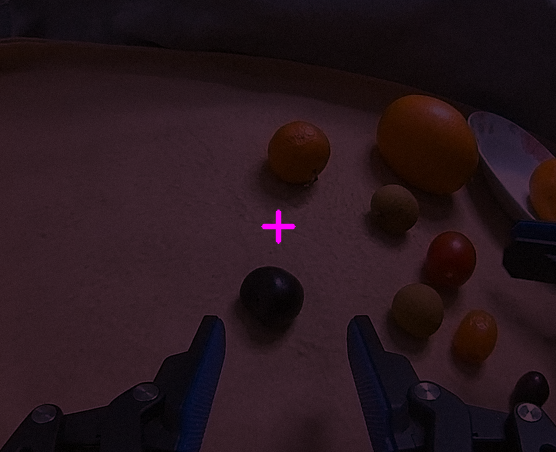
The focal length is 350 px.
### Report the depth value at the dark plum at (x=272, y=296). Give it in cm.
14.5 centimeters.

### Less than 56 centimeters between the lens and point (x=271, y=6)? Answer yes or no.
Yes.

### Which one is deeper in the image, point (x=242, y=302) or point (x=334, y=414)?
Point (x=242, y=302).

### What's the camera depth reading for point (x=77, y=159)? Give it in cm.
20.1 centimeters.

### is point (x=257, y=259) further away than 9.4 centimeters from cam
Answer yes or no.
Yes.

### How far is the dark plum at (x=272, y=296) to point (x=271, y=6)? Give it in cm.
21.7 centimeters.

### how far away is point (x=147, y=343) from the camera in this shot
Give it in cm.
14.6 centimeters.

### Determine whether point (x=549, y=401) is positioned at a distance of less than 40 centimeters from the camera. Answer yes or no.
Yes.

